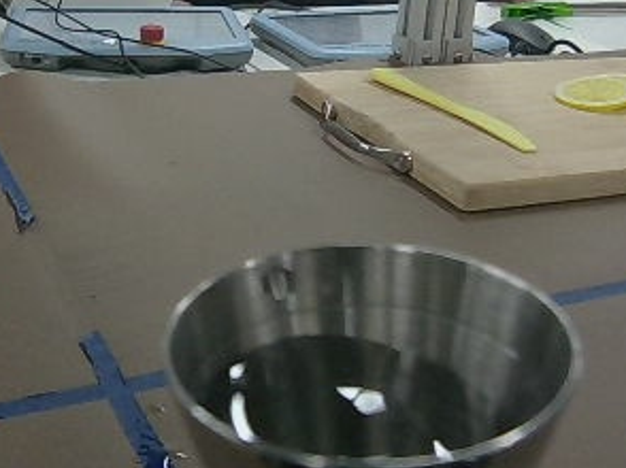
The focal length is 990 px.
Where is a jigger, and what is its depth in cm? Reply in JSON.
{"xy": [371, 394], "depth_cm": 23.0}
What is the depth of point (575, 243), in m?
0.530
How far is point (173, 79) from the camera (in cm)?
77.5
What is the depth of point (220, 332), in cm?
22.1
